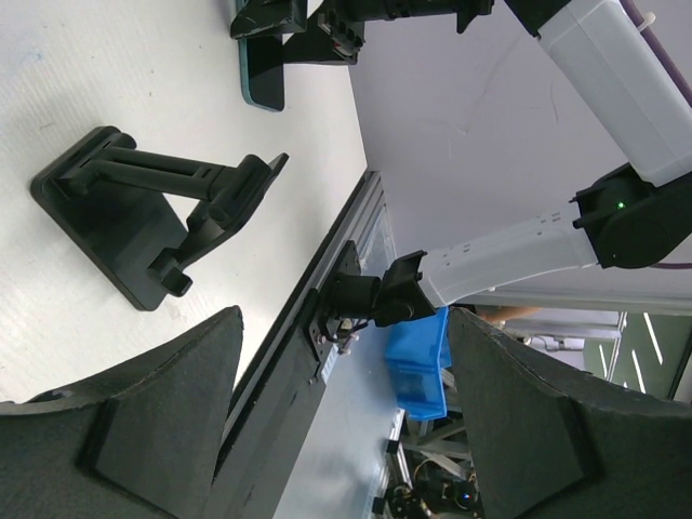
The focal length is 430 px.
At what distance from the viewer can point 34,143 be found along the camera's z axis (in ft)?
0.75

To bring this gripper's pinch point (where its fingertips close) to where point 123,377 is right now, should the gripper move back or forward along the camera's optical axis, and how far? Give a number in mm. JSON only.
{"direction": "back", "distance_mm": 66}

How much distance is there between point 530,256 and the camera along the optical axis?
18.34 inches

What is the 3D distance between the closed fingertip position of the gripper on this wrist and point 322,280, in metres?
0.43

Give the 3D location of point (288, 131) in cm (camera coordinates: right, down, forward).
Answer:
(-7.0, -15.6, 49.0)

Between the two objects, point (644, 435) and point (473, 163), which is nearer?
point (644, 435)

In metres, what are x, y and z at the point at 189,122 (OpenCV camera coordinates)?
(-0.128, -0.116, 0.340)

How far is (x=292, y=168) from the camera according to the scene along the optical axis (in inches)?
19.82

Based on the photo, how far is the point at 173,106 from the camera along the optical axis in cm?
32.4

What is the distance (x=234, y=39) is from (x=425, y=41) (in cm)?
37.0

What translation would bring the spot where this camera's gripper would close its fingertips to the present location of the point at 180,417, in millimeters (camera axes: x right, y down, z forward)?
(-36, 16, -56)

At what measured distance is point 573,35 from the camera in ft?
1.08

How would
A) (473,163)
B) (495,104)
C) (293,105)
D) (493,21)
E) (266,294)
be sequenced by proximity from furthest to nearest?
(473,163)
(495,104)
(493,21)
(293,105)
(266,294)

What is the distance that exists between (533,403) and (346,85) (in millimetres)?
657

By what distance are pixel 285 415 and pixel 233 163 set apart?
0.29 metres

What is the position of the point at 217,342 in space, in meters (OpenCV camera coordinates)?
(-0.037, 0.021, 0.119)

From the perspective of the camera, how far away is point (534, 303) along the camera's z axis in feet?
2.90

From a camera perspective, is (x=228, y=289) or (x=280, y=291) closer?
(x=228, y=289)

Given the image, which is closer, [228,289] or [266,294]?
[228,289]

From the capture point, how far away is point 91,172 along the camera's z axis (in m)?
0.24

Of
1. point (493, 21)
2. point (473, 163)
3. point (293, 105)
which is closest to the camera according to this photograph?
point (293, 105)

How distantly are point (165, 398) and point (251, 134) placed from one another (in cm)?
37.6

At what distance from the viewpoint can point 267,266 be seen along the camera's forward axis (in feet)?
1.50

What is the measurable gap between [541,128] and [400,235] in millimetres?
336

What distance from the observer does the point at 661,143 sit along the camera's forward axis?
1.168ft

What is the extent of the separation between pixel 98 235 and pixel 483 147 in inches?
25.16

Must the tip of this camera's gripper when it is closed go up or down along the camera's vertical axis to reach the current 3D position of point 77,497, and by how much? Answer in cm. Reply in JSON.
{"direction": "down", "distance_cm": 1.8}
